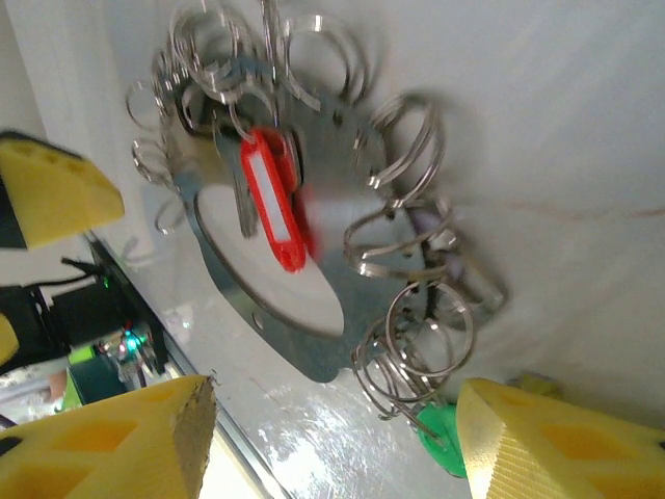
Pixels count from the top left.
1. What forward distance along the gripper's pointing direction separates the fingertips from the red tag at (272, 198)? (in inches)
about 2.2in
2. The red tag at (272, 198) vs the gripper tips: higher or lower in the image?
higher
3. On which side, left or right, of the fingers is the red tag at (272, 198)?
left
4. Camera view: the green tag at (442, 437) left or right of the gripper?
right
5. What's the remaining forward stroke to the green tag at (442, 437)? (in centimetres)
about 1.0cm
